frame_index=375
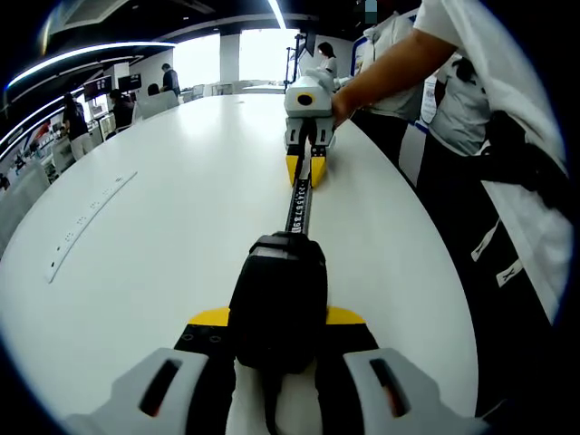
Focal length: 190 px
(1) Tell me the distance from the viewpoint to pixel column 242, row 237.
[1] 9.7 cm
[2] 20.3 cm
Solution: [2] 20.3 cm
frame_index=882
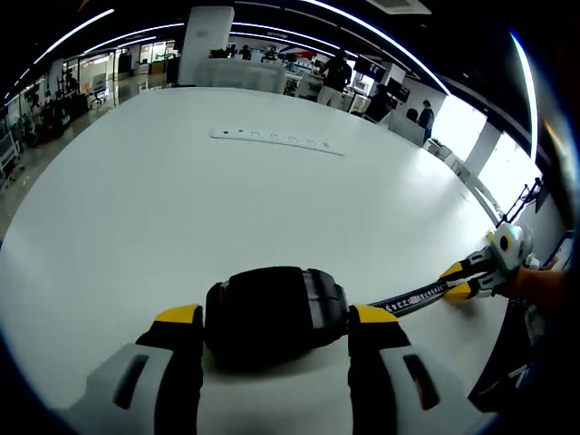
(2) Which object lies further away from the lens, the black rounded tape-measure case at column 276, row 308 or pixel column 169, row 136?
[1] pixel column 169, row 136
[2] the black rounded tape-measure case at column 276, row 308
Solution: [1] pixel column 169, row 136
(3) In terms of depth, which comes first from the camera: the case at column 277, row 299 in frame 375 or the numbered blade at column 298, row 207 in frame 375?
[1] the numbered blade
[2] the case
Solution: [2] the case
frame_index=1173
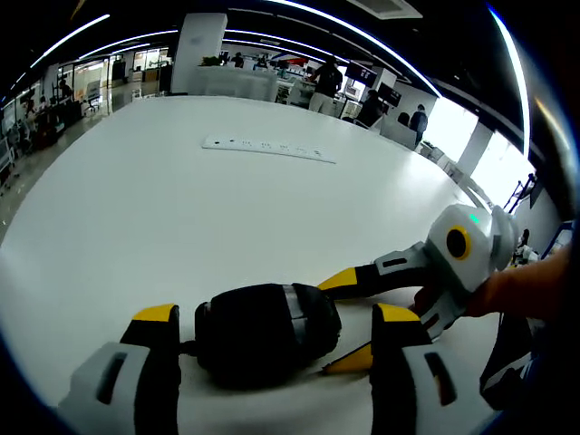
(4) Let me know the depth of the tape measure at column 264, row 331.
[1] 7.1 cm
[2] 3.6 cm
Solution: [1] 7.1 cm
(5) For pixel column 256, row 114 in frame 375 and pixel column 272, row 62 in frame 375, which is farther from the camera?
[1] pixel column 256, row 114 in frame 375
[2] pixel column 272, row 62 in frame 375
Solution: [2] pixel column 272, row 62 in frame 375
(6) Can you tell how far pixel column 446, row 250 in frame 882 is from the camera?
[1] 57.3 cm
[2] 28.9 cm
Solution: [2] 28.9 cm
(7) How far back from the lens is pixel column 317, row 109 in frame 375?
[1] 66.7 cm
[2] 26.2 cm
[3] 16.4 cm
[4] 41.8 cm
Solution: [2] 26.2 cm
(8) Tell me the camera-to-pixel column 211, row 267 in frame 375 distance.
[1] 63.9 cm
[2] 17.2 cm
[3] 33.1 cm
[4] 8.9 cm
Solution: [2] 17.2 cm
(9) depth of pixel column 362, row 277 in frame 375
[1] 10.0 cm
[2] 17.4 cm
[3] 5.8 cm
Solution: [2] 17.4 cm
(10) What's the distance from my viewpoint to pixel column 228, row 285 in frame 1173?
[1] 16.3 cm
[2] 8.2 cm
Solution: [1] 16.3 cm
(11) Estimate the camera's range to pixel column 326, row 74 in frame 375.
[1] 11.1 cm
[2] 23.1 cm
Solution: [2] 23.1 cm
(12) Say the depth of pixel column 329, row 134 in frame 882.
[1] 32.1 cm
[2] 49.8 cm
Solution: [2] 49.8 cm
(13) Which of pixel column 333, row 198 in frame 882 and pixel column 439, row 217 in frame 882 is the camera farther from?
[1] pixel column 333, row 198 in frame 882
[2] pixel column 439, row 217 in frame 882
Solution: [2] pixel column 439, row 217 in frame 882
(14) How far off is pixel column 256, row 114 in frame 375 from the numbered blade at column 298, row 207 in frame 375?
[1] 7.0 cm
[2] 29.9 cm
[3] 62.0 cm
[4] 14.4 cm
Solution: [3] 62.0 cm
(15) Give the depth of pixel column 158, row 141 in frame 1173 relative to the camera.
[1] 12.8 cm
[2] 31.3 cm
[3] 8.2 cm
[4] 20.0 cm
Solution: [2] 31.3 cm
